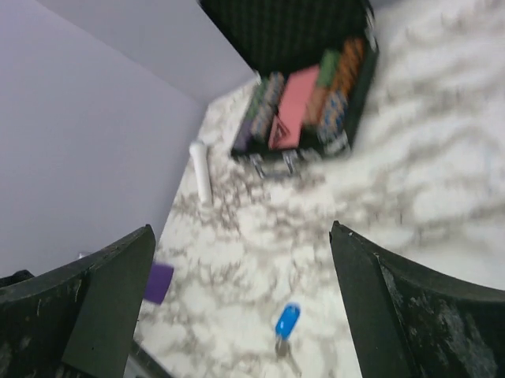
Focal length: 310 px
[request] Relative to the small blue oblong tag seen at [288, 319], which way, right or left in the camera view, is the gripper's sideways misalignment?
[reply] Left.
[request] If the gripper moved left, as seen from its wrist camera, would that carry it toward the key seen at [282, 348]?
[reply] No.
